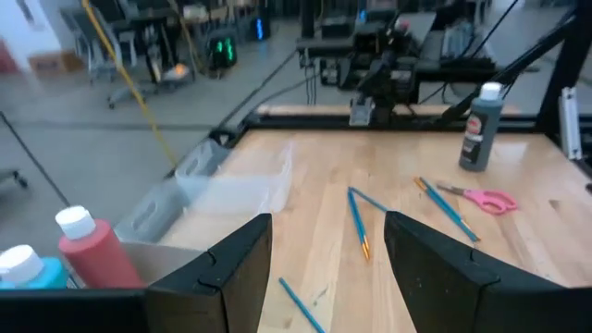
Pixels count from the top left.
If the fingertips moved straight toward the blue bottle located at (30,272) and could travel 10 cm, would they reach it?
No
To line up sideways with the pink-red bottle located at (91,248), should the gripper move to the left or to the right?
Left
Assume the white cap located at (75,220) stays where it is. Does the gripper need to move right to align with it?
No
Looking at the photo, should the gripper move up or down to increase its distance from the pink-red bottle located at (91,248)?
Up
